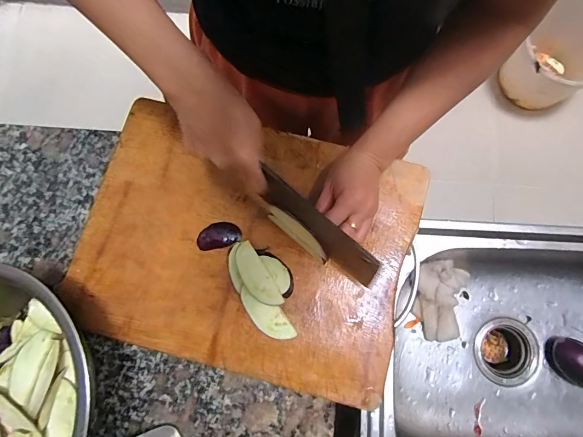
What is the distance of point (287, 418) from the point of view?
1.392 ft

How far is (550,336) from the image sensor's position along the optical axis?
0.583m

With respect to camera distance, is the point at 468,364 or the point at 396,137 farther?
the point at 468,364

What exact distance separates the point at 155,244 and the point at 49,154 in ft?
0.660

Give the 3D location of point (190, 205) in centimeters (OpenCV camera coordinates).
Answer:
(-12.3, -1.6, 46.2)

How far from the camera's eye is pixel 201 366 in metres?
0.444

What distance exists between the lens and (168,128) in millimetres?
482

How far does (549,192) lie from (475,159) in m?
0.286

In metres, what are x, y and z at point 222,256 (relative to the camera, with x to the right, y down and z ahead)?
(-0.082, 0.045, 0.447)

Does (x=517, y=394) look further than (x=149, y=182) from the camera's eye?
Yes

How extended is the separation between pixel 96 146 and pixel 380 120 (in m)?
0.374

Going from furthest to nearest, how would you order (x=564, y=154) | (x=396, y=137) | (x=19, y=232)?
1. (x=564, y=154)
2. (x=19, y=232)
3. (x=396, y=137)

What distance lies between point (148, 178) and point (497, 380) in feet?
2.026

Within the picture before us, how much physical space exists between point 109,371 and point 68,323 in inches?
4.72

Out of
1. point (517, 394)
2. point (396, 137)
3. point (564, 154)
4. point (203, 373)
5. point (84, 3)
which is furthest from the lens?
point (564, 154)

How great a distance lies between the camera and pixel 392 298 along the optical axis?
421 mm

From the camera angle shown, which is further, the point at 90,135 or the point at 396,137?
the point at 90,135

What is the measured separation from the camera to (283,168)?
46.8cm

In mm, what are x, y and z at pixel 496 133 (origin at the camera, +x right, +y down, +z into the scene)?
(726, -302, 1245)

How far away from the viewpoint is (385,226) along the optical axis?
44.0cm

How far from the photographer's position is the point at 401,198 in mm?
444

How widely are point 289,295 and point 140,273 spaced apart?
0.586 ft

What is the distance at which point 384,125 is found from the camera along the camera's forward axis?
39.7 centimetres
